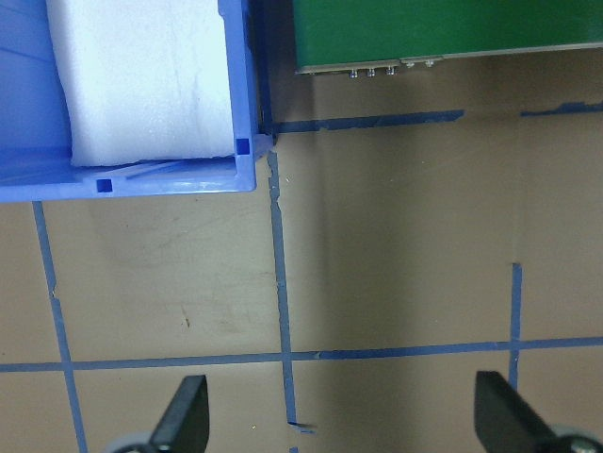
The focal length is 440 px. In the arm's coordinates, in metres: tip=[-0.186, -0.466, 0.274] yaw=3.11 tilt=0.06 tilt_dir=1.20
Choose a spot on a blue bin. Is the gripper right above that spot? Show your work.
Blue bin: pixel (36, 170)
Going straight down, the gripper lands at: (323, 238)
Error right in the image ≈ -0.235 m
Error up in the image ≈ 0.076 m
Image right, in the arm's axes = (cos(yaw), sin(yaw)) = (cos(3.11), sin(3.11)) = (-1.000, 0.032)
Image up, in the arm's axes = (-sin(yaw), cos(yaw)) = (-0.032, -1.000)
Move = error right * image right + error up * image up = -0.235 * (-1.000, 0.032) + 0.076 * (-0.032, -1.000) = (0.233, -0.084) m
New position = tip + move = (-0.186, -0.466) + (0.233, -0.084) = (0.047, -0.550) m
Distance to move = sqrt(0.233^2 + (-0.084)^2) = 0.248 m
Lined up (within 0.02 m)? 0.248 >= 0.02, so no
